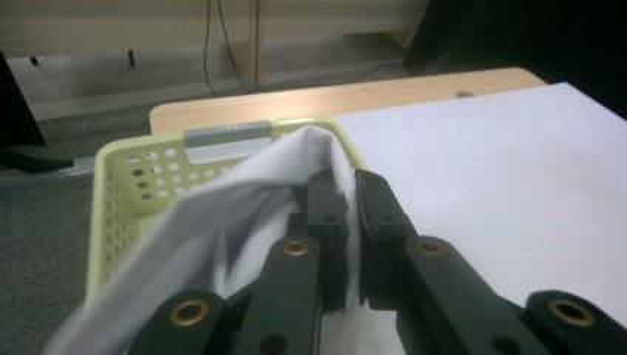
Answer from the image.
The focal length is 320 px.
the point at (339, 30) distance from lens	162.8cm.
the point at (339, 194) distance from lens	9.4cm.
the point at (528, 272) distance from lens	33.6cm.
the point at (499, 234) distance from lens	36.5cm.
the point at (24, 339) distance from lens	78.2cm.
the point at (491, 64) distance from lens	144.7cm.
